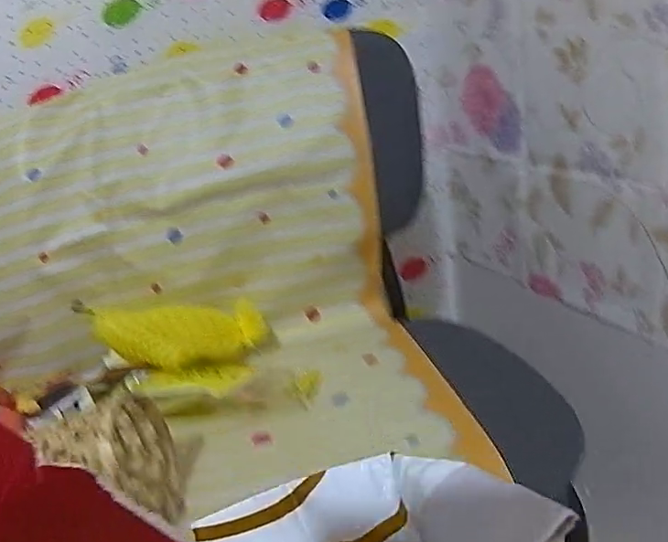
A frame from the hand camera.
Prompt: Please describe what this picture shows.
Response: The picture shows dark grey seating draped with a pale yellow striped cloth with an orange scalloped border, holding a bright yellow item and a woven straw-coloured object, with red and white items in the foreground and patterned walls behind.

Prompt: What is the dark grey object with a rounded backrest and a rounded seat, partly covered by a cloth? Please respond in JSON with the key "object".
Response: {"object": "chair"}

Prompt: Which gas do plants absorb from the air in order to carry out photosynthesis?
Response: Plants absorb carbon dioxide for photosynthesis.

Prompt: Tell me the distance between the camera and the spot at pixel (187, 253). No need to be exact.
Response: 617 millimeters

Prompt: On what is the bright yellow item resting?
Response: The bright yellow item is resting on a patterned cloth that covers the seating.

